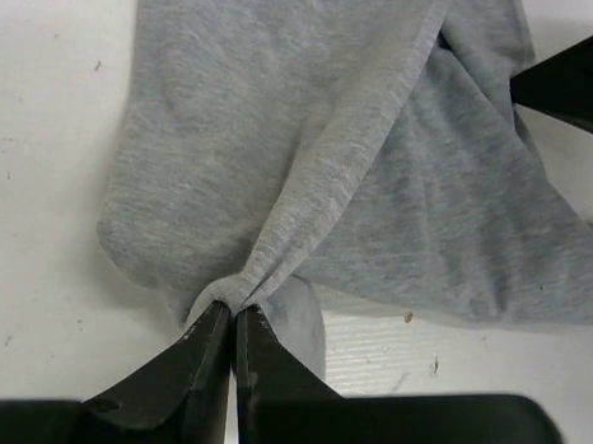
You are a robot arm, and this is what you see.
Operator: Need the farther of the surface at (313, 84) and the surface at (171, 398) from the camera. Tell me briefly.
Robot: The surface at (313, 84) lies farther out.
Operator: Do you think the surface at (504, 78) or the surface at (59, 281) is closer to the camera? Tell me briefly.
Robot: The surface at (59, 281), by the look of it.
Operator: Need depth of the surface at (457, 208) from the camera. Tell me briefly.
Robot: It's roughly 25.5 centimeters from the lens.
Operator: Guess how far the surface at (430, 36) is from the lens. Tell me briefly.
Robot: Approximately 27.1 centimeters.
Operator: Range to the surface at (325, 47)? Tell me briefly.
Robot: That's 26.3 centimeters.
